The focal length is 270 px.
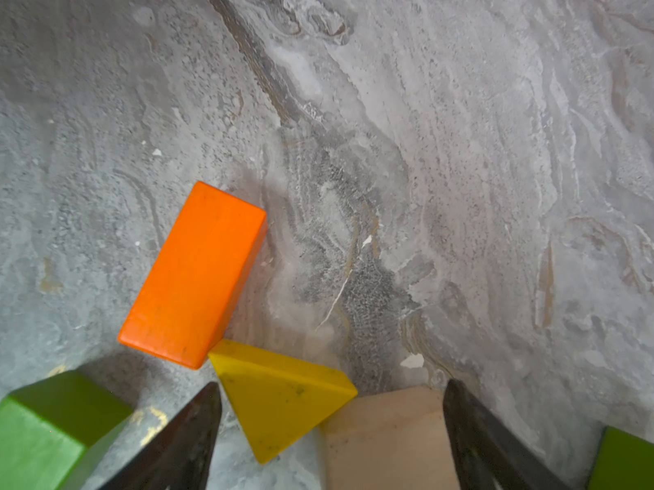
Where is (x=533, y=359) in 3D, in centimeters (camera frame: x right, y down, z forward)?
(11.7, 6.1, 15.3)

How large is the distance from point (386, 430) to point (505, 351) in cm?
8.9

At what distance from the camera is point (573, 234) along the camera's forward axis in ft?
0.560

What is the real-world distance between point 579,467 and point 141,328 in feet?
0.744

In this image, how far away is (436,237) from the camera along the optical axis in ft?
0.504

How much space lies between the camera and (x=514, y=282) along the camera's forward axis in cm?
15.8

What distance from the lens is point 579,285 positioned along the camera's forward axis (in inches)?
6.51

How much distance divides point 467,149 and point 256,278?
14.3 cm

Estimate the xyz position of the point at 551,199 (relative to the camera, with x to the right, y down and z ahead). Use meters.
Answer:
(0.145, -0.027, 0.172)

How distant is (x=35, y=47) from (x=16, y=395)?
0.144 metres

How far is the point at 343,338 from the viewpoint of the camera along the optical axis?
0.447 feet

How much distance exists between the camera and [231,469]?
120 mm

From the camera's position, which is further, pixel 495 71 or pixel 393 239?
pixel 495 71

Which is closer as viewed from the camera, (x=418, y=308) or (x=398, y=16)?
(x=418, y=308)

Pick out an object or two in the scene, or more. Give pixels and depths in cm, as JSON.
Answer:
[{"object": "tan block", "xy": [382, 437], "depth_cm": 10.6}, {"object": "orange brick", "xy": [196, 275], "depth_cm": 10.3}, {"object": "yellow wedge", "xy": [281, 394], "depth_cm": 10.2}]

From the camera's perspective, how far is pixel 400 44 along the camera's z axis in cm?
16.9

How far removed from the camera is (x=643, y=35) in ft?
0.699

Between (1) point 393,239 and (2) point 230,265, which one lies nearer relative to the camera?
(2) point 230,265
